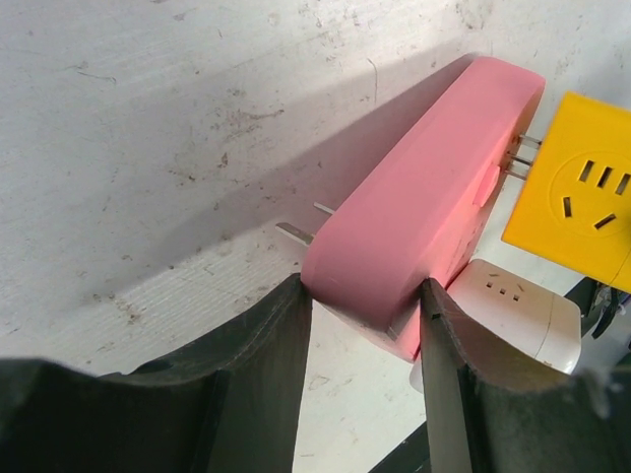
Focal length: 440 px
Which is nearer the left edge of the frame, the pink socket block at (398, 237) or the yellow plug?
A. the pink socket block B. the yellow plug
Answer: A
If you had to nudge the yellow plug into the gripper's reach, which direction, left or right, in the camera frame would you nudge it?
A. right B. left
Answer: B
